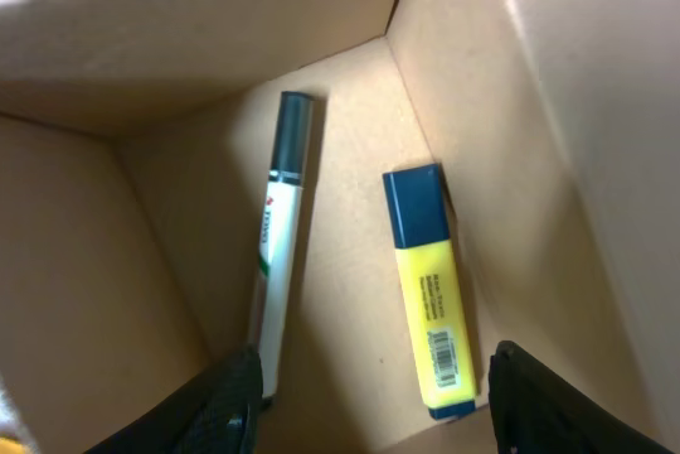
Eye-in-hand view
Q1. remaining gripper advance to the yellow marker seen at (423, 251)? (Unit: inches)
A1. about 3.2 inches

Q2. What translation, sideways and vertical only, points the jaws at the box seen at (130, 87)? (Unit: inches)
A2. left 3.1 inches, then up 2.3 inches

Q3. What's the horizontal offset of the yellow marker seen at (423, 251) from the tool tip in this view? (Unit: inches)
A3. right 0.8 inches

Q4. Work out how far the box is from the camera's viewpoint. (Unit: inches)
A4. about 5.1 inches

